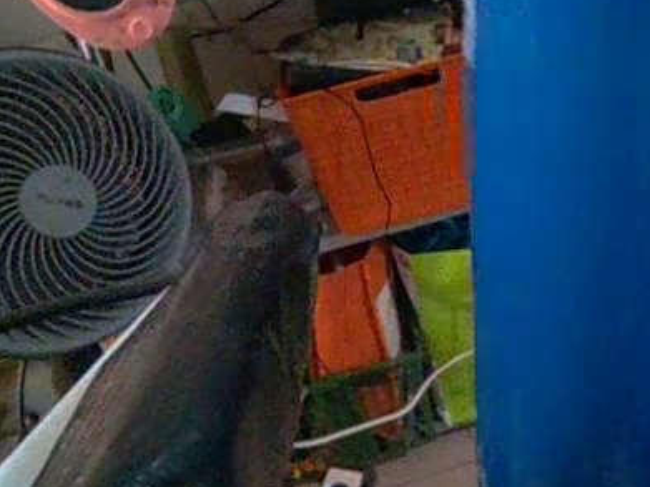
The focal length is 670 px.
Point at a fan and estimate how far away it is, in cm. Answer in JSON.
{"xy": [42, 203], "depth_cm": 62.6}
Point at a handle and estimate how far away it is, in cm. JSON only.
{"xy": [607, 218], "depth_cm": 5.4}
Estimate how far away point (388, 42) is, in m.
0.917
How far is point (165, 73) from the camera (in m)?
1.040
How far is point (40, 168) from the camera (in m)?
0.626
